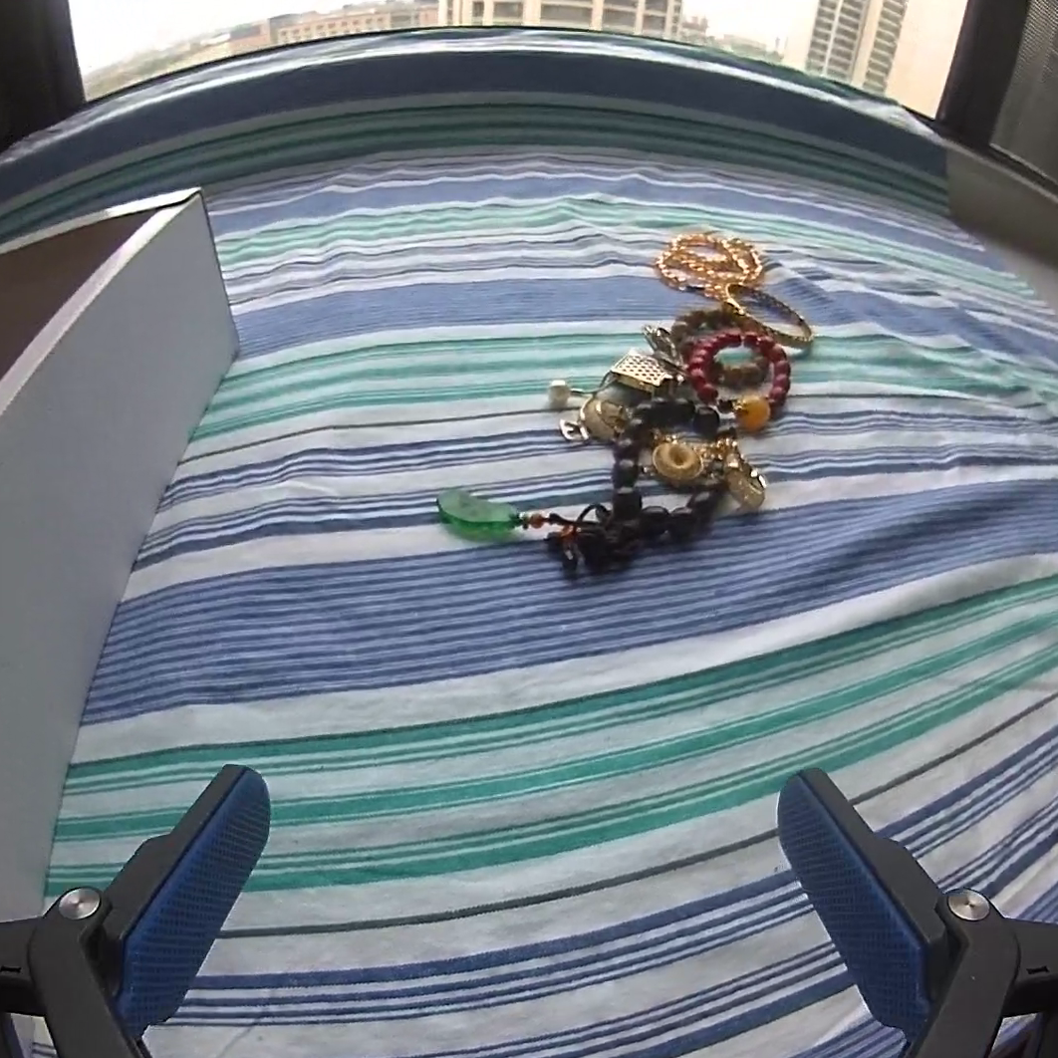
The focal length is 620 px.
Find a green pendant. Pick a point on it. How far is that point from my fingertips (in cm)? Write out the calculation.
Where the fingertips would meet: pixel (518, 759), depth ≈ 13.1 cm
Green pendant: pixel (472, 516), depth ≈ 23.4 cm
Forward = object depth − fingertip depth = 23.4 − 13.1 = 10.3 cm
Right of the fingertips ≈ -1.8 cm
Down from the fingertips ≈ -6.6 cm
Straight-line distance = √(forward² + right² + down²) = √(10.3² + (-1.8)² + (-6.6)²) = 12.4 cm
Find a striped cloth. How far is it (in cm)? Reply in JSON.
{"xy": [522, 969], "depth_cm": 15.3}
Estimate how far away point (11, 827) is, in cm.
13.6
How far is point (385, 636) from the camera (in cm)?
21.0
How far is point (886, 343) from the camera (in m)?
0.34
